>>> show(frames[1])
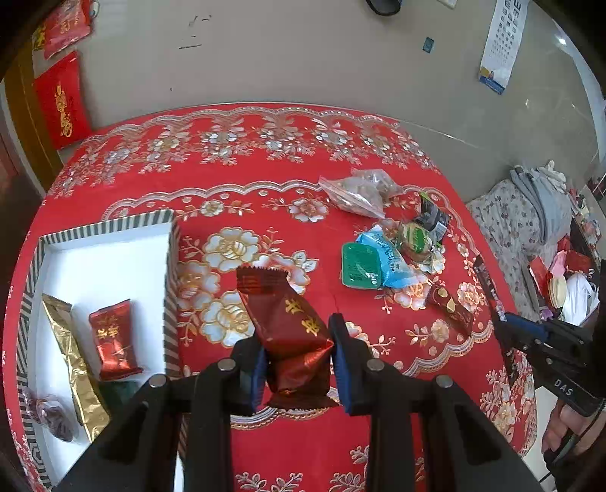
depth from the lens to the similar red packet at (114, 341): 145 mm.
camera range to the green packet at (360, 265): 235 mm.
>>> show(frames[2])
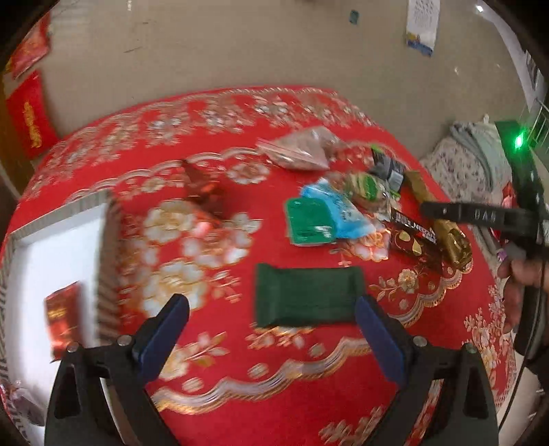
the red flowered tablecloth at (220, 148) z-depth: 271 mm.
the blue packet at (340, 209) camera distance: 194 mm.
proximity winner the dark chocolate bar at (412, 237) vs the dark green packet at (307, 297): The dark green packet.
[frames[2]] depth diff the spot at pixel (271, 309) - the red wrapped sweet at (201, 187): -24 mm.
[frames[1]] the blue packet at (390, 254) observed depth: 239 mm.
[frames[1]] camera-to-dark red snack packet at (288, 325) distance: 93 mm.
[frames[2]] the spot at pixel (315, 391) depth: 127 mm.
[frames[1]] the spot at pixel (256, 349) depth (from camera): 88 mm.
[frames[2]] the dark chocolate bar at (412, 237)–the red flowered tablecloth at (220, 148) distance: 273 mm.
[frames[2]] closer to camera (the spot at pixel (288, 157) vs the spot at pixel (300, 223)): The spot at pixel (300, 223).
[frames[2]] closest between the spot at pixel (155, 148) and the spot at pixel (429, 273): The spot at pixel (429, 273).
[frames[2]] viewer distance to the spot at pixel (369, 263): 193 mm.
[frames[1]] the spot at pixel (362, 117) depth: 488 mm.
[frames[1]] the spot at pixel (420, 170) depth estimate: 397 mm.
